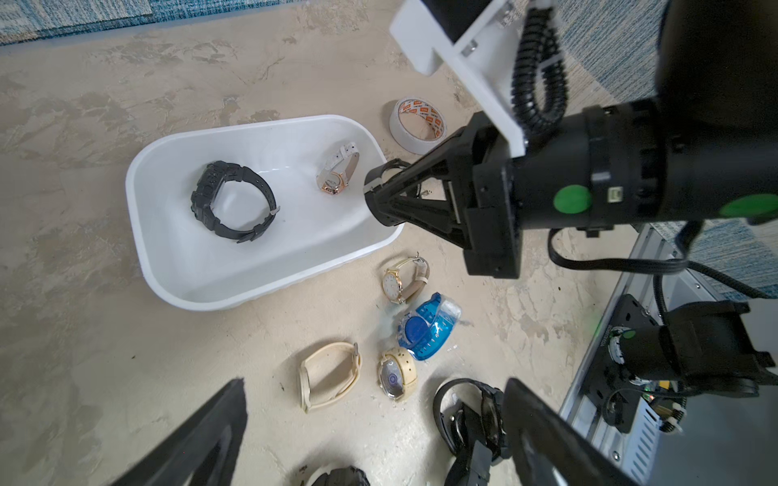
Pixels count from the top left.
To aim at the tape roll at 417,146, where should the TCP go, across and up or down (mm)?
63 millimetres to the right and 16 millimetres up to line up with the tape roll at 417,146.
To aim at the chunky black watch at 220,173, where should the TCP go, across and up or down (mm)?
154 millimetres to the left and 18 millimetres up to line up with the chunky black watch.
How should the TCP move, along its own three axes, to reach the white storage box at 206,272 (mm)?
Using the gripper's own axes, the move from the fingertips to the white storage box at 206,272 is 169 millimetres to the left, 66 millimetres down and 165 millimetres forward.
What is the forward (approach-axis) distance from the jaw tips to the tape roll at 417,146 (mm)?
362 millimetres or so.
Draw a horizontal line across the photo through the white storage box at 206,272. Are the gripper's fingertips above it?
No.
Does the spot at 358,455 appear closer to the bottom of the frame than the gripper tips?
Yes.
